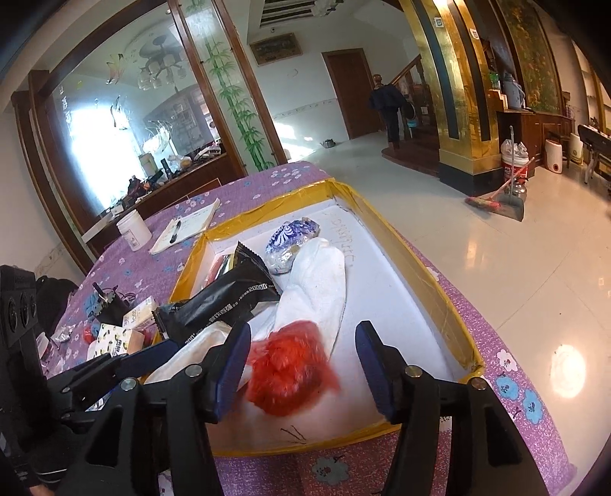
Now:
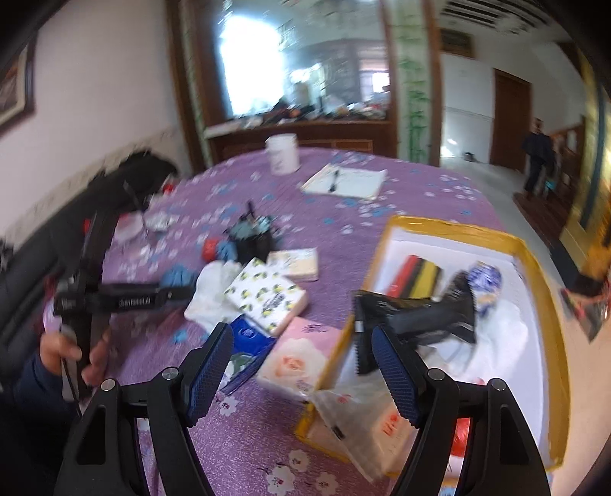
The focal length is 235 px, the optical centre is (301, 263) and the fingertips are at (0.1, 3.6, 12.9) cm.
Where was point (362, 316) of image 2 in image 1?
[164, 327]
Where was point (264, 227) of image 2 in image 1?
[111, 297]
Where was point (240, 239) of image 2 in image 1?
[98, 314]
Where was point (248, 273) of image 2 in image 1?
[100, 336]
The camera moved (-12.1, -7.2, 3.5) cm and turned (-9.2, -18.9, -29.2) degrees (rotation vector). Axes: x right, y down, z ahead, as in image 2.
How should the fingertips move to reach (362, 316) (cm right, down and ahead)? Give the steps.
Same point in image 1: (164, 327)
Lens distortion: too large to triangulate
Depth ≈ 19.3 cm
Right of the camera ≈ 5.3 cm
Down from the camera ≈ 4.5 cm
Offset = (right, down, depth) - fingertips = (5.3, 4.5, 19.3) - (0.1, 3.6, 12.9) = (5.2, 0.9, 6.4) cm
Would closing now pinch that exact spot? no
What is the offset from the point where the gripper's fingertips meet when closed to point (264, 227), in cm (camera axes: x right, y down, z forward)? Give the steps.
Same point in image 1: (111, 297)
Lens distortion: too large to triangulate
Depth ≈ 31.1 cm
Right of the camera = (x - centre x) * depth / focal length = (264 - 301) * 31.1 / 235 = -4.9 cm
Down from the camera = (y - centre y) * depth / focal length = (227 - 263) * 31.1 / 235 = -4.8 cm
Offset = (right, down, depth) - fingertips = (-4.9, -4.8, 31.1) - (0.1, 3.6, 12.9) = (-5.0, -8.4, 18.2) cm
Would closing now pinch that exact spot? no
